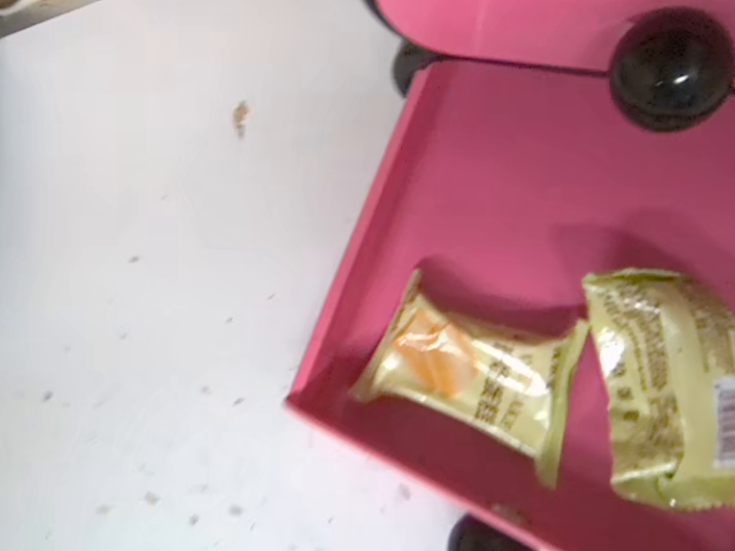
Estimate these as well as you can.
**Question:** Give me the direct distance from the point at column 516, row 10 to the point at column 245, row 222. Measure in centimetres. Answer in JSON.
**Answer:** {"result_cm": 16.6}

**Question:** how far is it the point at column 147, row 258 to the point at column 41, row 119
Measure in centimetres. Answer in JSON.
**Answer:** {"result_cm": 12.7}

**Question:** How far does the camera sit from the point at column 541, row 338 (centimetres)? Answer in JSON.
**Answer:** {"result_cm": 25.3}

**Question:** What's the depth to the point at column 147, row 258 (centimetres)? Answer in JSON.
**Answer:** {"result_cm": 32.9}

